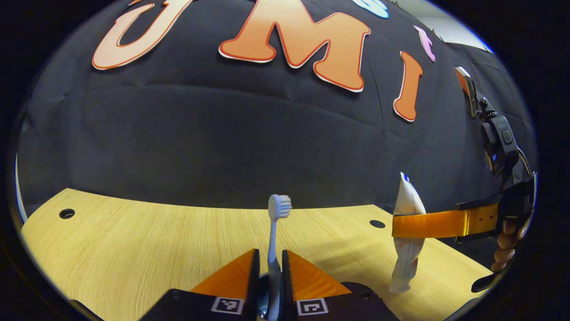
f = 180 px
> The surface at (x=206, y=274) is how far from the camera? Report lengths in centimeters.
19.8 cm
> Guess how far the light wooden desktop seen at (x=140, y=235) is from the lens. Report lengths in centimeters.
22.5 cm
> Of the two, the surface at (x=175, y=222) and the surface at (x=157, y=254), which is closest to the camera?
the surface at (x=157, y=254)
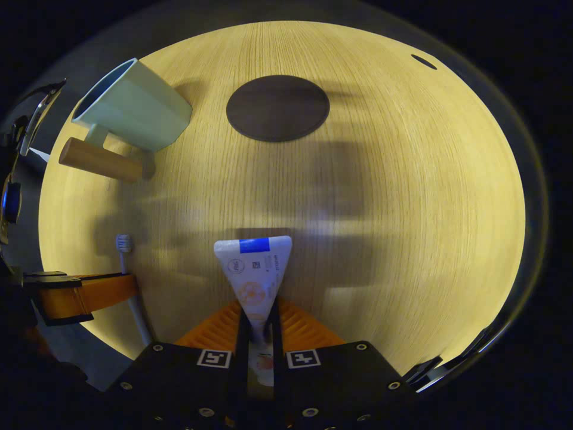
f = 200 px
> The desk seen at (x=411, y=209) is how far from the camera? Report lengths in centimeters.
10.2 cm
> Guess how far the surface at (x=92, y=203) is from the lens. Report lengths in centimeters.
14.0 cm
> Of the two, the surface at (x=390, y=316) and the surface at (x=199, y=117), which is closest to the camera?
the surface at (x=390, y=316)
